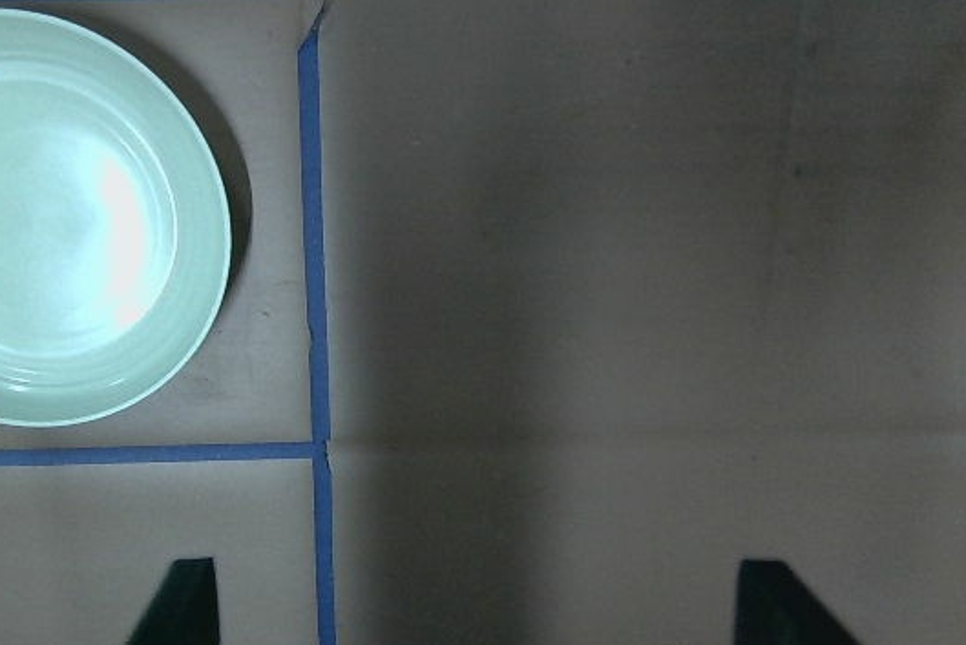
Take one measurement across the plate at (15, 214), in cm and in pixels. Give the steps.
Actual size ≈ 20.1 cm
Opposite edges: (16, 11), (16, 422)
Size in the image = 422 - 11 = 411 px
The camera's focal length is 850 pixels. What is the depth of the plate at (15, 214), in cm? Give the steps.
Depth = focal length × actual size / size in the image = 850 × 20.1 / 411 = 41.6 cm
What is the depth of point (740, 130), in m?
0.424
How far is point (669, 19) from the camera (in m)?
0.409
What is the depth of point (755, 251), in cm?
44.1
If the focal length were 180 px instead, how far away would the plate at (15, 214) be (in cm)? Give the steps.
Depth = focal length × actual size / size in the image = 180 × 20.1 / 411 = 8.8 cm
